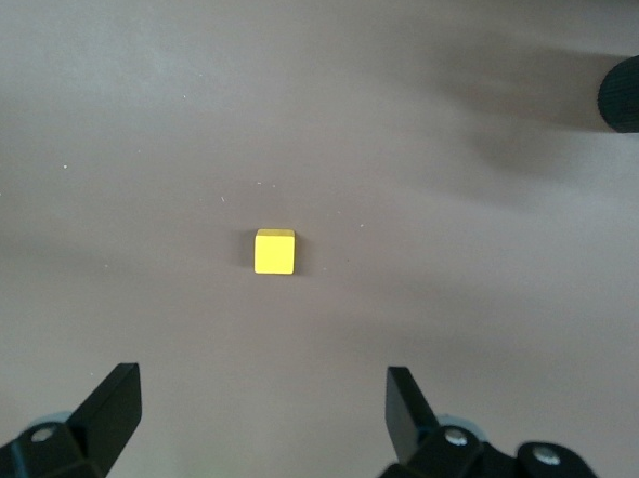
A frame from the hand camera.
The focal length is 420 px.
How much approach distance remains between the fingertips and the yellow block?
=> 37.0 cm
